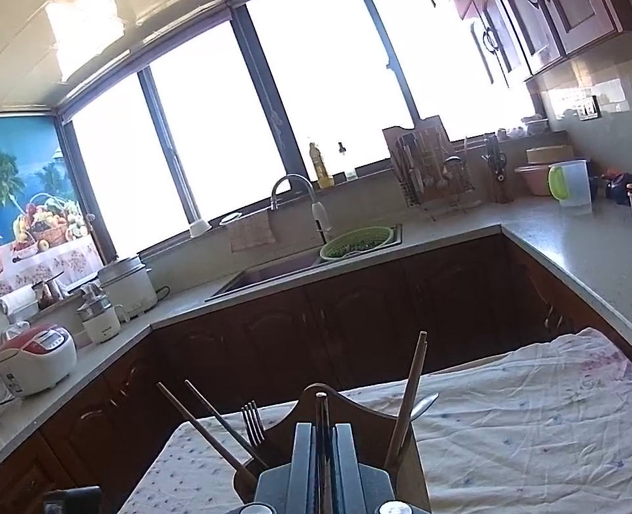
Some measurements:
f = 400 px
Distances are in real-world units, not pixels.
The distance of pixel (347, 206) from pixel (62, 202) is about 6 feet.
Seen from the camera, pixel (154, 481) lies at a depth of 2 feet.
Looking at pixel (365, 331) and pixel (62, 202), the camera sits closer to pixel (365, 331).
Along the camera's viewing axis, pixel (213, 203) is 7 feet out.
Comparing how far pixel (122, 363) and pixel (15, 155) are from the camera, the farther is pixel (15, 155).
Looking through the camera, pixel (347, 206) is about 6 feet away.
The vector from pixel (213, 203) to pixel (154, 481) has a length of 6 feet.
